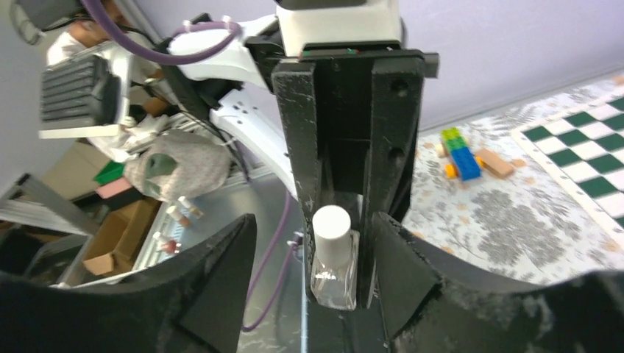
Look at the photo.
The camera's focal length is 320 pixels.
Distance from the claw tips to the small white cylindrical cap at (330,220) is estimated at 2.1 centimetres.
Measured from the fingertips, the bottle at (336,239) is 2.6 centimetres away.
